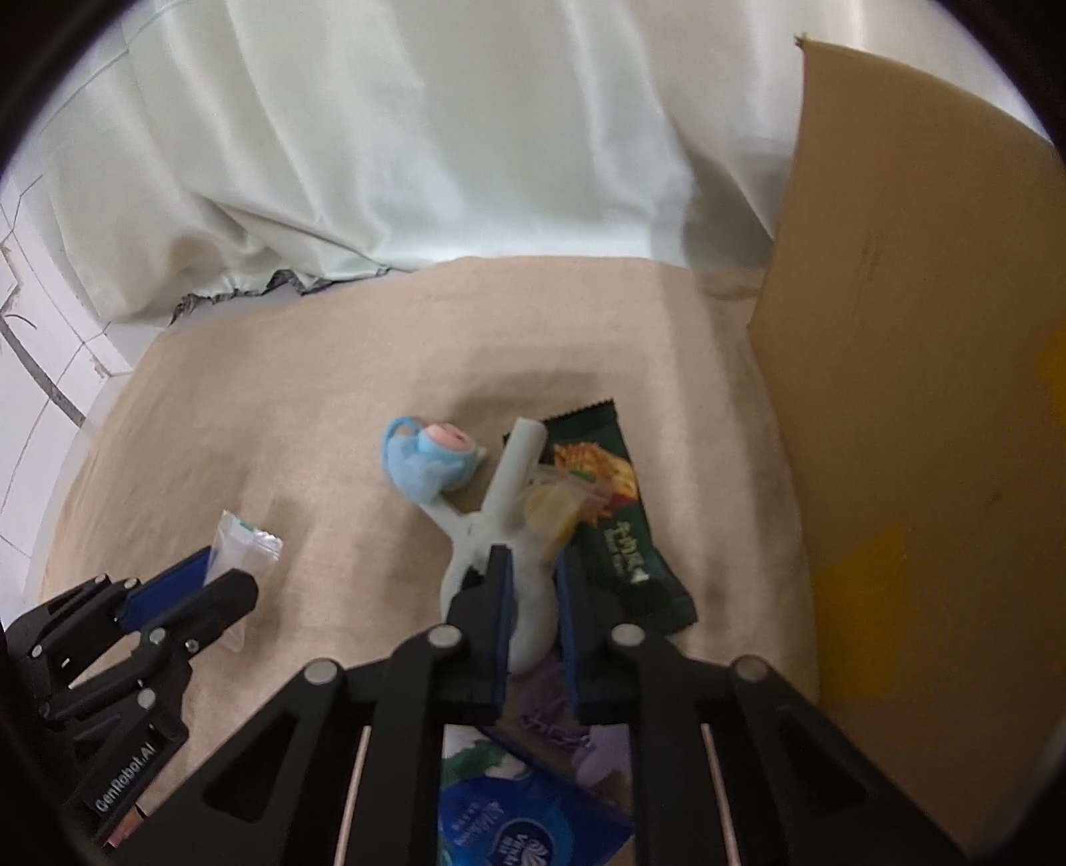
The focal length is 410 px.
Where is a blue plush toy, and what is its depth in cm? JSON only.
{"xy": [430, 467], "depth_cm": 14.9}
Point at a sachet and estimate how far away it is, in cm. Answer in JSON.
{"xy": [244, 538], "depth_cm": 13.2}
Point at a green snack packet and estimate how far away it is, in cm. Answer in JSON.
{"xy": [620, 533], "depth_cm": 13.8}
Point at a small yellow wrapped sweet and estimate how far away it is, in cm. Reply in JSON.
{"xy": [553, 510], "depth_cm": 13.5}
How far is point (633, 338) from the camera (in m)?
0.21
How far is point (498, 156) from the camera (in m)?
0.23
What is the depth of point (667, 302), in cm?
22.5
